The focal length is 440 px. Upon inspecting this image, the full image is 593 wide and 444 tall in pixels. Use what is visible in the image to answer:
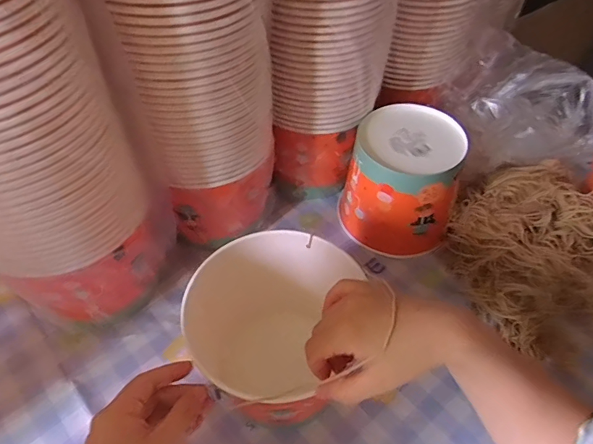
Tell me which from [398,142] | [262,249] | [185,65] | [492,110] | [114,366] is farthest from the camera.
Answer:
[492,110]

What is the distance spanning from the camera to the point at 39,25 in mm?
282

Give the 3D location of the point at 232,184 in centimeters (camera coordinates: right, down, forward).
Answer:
(-7.0, -4.2, 49.0)

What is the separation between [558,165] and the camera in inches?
23.53

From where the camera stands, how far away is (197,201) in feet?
1.625

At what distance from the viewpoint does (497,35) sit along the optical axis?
0.609 meters

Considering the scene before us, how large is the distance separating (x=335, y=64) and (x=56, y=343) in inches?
17.16

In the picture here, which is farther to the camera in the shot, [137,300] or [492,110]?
[492,110]

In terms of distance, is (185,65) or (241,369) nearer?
(185,65)

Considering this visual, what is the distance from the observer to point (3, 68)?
0.274 metres

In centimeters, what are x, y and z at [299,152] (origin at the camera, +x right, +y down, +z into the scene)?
(0.4, -8.9, 56.8)

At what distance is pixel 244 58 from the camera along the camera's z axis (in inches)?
15.25

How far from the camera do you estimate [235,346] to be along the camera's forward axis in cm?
46.4

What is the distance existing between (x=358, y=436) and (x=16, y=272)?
1.149ft

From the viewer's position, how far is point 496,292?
0.512 m

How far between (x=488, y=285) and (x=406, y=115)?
236 mm

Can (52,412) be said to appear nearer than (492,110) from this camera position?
Yes

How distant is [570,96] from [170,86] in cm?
55.9

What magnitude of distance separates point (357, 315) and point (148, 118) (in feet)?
0.837

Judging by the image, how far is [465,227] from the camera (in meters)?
0.551

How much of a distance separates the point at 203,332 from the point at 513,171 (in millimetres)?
463

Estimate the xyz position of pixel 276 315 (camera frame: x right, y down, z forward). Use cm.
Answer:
(-2.1, 10.1, 47.4)

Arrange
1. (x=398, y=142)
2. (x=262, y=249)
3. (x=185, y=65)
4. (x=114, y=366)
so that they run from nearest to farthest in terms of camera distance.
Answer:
(x=185, y=65)
(x=262, y=249)
(x=114, y=366)
(x=398, y=142)
